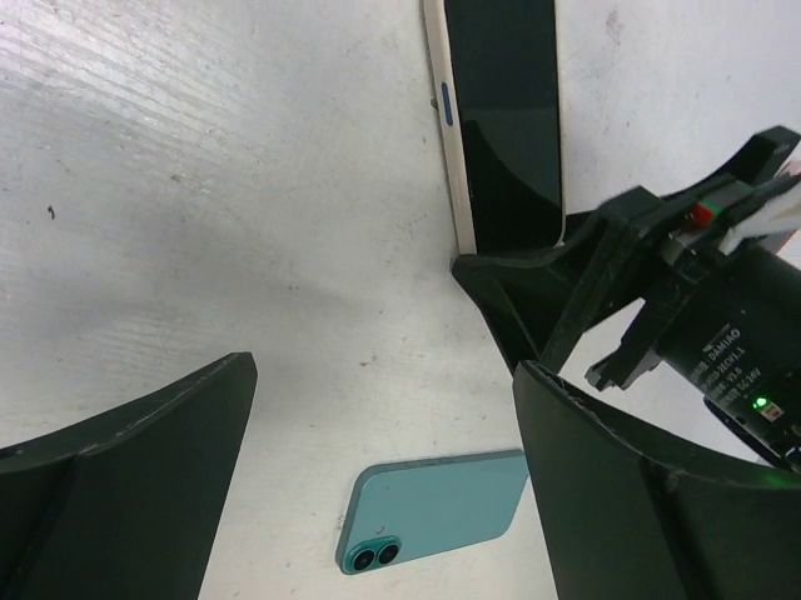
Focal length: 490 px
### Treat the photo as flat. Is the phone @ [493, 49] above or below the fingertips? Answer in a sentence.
In the photo, the phone @ [493, 49] is above the fingertips.

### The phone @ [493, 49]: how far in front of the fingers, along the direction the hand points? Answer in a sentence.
Projected onto the approach axis, the distance from the fingertips to the phone @ [493, 49] comes to 0.158 m.

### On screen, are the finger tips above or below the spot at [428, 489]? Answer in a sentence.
The finger tips appear above the spot at [428, 489] in the picture.

